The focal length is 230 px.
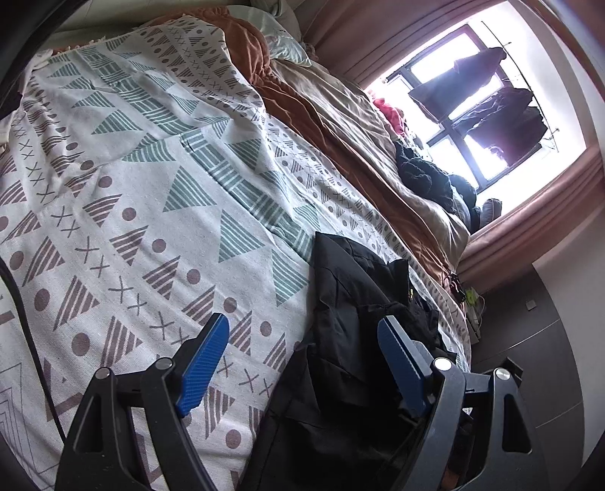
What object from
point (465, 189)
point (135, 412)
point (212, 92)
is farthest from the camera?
point (465, 189)

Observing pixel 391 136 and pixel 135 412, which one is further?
pixel 391 136

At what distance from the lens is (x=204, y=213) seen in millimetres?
241

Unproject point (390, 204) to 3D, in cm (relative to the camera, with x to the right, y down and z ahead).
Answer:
(29.6, -16.7, 71.8)

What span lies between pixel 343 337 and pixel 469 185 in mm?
1899

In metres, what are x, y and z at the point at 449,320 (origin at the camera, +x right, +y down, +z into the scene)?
(0.548, 0.240, 0.712)

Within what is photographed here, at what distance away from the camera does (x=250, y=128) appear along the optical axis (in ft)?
1.20

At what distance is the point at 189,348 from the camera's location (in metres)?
0.08

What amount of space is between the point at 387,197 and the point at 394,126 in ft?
2.94

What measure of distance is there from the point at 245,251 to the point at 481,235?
169.8 cm

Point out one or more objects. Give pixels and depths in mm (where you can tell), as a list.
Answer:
- black garment [352,340]: 277 mm
- patterned bedspread [132,212]: 175 mm
- window [452,158]

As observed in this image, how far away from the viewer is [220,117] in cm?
33.7

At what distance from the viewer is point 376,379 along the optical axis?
0.26m

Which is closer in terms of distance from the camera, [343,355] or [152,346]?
[152,346]

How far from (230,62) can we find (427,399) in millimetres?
618

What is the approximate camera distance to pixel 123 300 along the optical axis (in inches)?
5.43

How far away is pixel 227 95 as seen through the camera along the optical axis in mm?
401

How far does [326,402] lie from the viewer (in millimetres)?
205
